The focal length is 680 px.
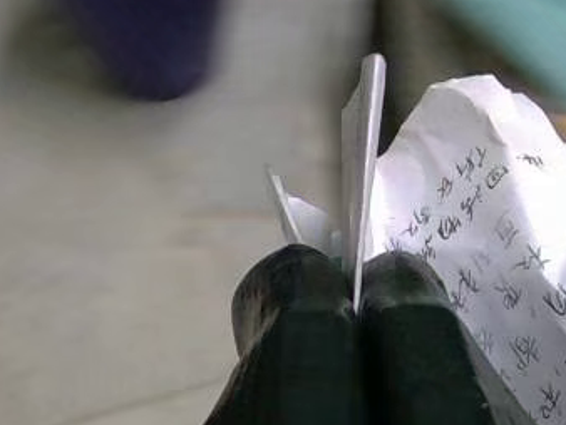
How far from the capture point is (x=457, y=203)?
0.370 feet

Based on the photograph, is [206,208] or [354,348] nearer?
[354,348]

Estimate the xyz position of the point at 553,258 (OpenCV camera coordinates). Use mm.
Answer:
(41, 7, 102)

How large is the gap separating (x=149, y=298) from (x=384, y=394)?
2.609ft

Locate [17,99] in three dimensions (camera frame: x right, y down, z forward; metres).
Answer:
(-0.378, -0.159, 0.976)

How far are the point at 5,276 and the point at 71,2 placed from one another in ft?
1.13

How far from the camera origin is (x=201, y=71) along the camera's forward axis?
3.130 ft

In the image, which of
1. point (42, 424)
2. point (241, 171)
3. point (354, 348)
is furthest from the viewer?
point (241, 171)

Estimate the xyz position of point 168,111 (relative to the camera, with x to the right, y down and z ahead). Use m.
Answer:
(-0.162, -0.140, 0.964)

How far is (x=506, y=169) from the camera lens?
0.359 ft

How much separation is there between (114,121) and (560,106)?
27.26 inches

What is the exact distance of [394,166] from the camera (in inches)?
4.72

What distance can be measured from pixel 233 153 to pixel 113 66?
19.2 centimetres

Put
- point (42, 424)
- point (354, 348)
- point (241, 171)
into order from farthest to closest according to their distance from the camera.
point (241, 171), point (42, 424), point (354, 348)

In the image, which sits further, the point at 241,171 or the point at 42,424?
the point at 241,171

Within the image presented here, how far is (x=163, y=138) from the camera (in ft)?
3.09

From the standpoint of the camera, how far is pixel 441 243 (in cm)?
11.2

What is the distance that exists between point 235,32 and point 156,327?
466 mm

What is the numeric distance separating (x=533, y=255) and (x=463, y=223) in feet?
0.04

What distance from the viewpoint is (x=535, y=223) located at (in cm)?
10.4

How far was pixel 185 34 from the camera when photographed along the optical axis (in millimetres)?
865

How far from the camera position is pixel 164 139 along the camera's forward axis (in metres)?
0.94
